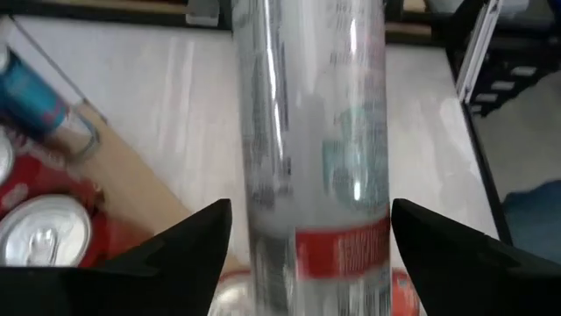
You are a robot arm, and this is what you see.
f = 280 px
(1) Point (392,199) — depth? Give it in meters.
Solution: 0.380 m.
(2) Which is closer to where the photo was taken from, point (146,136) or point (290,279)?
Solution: It's point (290,279).
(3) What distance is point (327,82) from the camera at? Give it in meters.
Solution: Roughly 0.081 m from the viewpoint.
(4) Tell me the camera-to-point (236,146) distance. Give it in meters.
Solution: Estimated at 0.384 m.
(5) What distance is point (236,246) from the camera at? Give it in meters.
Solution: 0.335 m from the camera.
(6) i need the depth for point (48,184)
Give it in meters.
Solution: Its depth is about 0.208 m.
